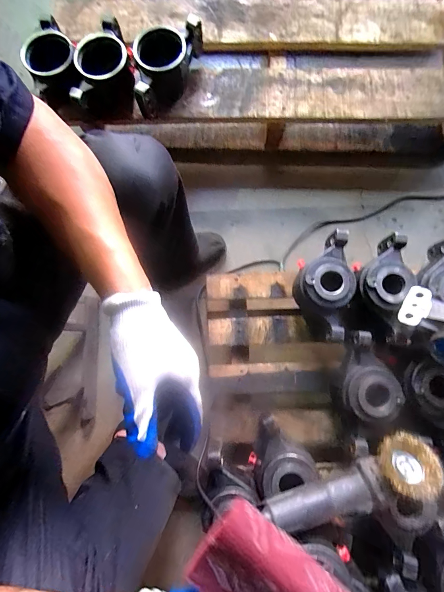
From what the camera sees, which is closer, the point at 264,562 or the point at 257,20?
the point at 264,562

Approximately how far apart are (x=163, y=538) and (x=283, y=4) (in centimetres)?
124.2

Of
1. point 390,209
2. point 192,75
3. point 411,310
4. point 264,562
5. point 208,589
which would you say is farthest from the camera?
point 390,209

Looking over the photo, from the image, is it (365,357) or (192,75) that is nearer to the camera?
(365,357)

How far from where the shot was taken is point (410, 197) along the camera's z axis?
859mm

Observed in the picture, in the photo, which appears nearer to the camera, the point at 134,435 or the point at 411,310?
the point at 134,435

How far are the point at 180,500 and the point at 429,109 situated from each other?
107.2 cm

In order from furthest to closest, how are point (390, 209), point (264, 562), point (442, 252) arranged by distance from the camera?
point (390, 209)
point (442, 252)
point (264, 562)

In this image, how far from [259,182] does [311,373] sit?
543 mm

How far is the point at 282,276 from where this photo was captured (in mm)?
703

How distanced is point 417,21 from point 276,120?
1.568 ft

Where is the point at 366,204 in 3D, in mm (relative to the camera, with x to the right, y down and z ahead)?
(395, -250, 849)

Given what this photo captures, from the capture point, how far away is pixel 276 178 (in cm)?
88.2

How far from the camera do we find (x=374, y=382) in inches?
23.20

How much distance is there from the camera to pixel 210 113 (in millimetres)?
765

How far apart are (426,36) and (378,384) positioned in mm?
922

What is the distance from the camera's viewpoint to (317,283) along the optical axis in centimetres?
61.5

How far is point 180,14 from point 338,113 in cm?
47.3

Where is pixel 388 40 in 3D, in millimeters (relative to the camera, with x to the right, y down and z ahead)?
(437, -672, 818)

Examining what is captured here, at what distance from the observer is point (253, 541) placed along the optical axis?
0.762 ft

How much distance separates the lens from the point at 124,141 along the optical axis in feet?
1.18

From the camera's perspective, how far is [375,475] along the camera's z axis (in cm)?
51.4

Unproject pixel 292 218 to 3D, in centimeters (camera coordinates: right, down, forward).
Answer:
(19.3, -21.1, 85.1)
